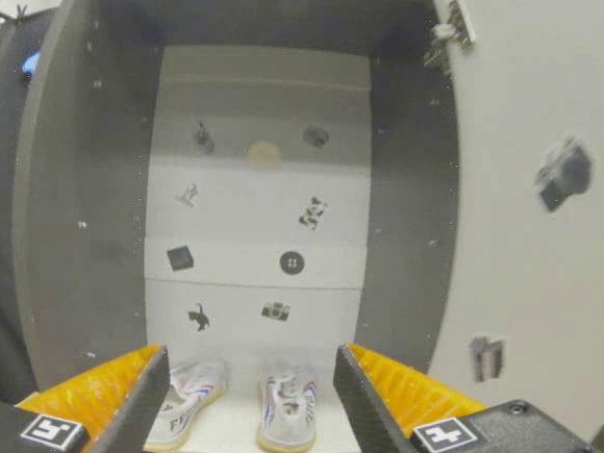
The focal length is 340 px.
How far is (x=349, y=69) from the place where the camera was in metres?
0.51

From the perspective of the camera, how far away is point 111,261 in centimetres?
35.8

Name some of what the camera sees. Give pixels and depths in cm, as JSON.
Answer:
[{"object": "hinge", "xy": [449, 31], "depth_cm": 25.0}, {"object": "bottom shelf", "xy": [230, 434], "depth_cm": 30.2}, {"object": "grey shoe cabinet", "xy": [74, 184], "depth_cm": 26.3}]

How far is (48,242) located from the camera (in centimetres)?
22.7

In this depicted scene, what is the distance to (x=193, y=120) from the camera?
47.7 cm

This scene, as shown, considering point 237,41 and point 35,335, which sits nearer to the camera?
point 35,335

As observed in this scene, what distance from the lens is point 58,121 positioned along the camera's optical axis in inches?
8.66

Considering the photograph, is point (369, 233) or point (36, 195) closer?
point (36, 195)

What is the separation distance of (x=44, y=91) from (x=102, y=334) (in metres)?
0.31

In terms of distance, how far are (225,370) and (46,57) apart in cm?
49.5

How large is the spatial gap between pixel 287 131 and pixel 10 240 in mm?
744

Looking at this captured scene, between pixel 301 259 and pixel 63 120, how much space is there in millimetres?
385

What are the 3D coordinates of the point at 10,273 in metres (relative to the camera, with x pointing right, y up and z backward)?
(-0.728, -0.148, -0.603)

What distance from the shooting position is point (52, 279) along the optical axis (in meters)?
0.23

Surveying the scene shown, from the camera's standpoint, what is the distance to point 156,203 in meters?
0.47

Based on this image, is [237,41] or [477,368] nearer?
[477,368]

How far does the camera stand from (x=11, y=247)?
605 millimetres

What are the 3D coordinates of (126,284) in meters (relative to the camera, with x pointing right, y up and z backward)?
(-0.233, -0.093, -0.402)
